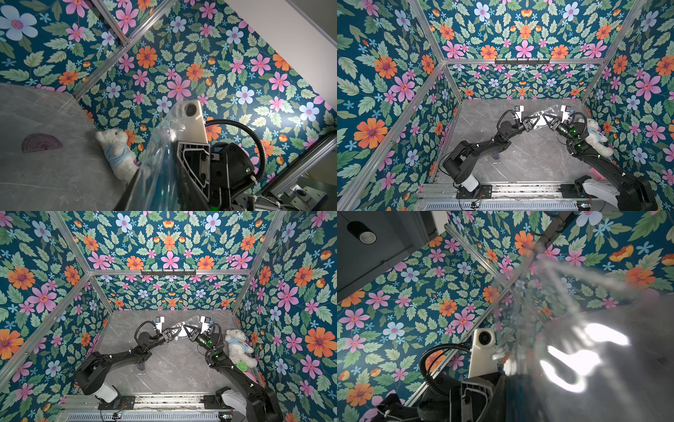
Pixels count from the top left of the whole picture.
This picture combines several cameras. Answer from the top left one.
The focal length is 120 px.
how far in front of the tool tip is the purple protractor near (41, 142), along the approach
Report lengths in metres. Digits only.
0.206
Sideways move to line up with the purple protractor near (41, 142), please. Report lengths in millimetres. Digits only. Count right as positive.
-363
